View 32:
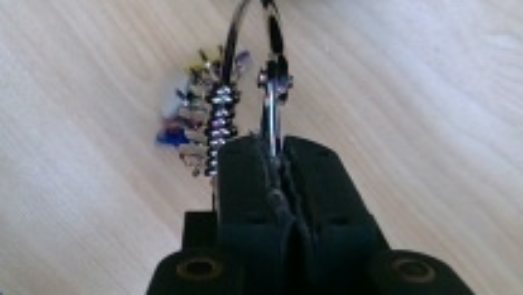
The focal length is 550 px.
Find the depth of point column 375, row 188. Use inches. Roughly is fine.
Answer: approximately 12 inches
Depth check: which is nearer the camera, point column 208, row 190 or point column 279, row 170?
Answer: point column 279, row 170
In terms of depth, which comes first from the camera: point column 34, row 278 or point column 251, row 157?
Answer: point column 251, row 157
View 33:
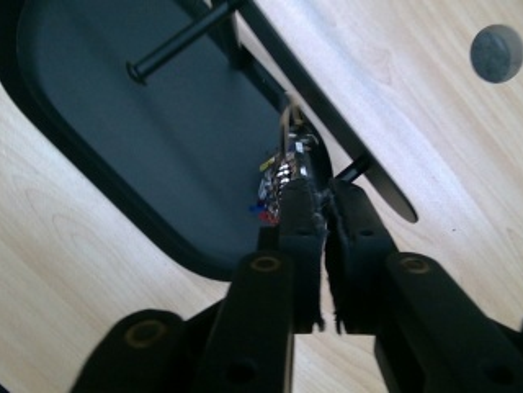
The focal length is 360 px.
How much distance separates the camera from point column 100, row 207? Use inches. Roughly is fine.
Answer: approximately 12 inches
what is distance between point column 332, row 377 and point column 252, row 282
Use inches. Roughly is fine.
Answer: approximately 12 inches
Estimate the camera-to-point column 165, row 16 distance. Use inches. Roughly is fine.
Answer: approximately 11 inches
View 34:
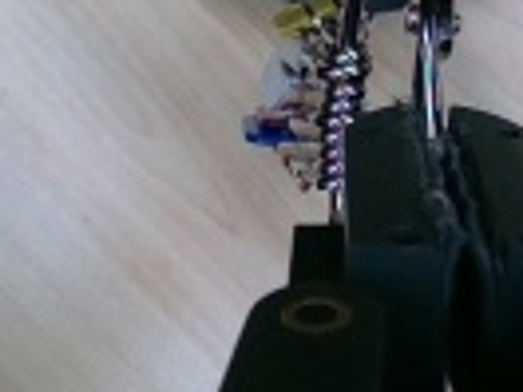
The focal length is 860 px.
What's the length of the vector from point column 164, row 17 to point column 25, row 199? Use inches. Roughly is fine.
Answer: approximately 3 inches
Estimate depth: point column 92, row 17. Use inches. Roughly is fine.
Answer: approximately 13 inches
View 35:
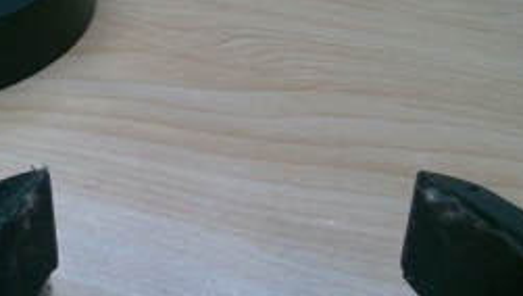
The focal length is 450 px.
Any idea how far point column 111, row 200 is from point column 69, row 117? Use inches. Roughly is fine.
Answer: approximately 2 inches
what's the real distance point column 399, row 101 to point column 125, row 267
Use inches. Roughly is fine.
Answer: approximately 5 inches
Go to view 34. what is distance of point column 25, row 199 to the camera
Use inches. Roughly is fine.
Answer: approximately 13 inches
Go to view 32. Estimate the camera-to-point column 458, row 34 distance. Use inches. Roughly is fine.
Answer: approximately 11 inches
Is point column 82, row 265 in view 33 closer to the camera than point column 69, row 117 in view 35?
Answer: no
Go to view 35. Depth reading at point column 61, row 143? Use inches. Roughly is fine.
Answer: approximately 6 inches
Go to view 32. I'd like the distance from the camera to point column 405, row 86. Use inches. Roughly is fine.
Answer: approximately 11 inches
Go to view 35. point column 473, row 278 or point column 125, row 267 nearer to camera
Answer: point column 473, row 278
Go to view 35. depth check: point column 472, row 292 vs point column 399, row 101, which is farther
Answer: point column 399, row 101
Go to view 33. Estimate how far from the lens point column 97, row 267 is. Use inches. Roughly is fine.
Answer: approximately 13 inches
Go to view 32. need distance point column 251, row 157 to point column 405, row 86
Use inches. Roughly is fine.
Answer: approximately 8 inches
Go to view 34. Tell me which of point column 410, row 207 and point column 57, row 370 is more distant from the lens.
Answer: point column 57, row 370
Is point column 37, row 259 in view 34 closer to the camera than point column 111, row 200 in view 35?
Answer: no
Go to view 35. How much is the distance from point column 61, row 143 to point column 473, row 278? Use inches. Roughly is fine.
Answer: approximately 5 inches
